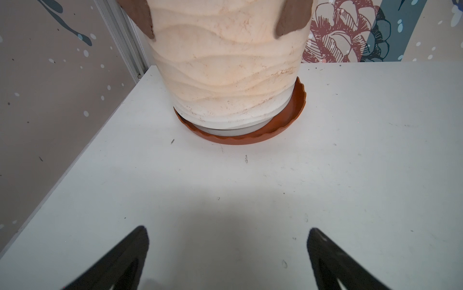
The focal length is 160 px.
Question: Looking at the image, is the brown saucer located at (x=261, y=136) situated on the gripper's left or right?
Answer: right

Question: How far forward must the end effector still travel before its fingertips draw even with the brown saucer? Use cm.
Answer: about 12.5 centimeters

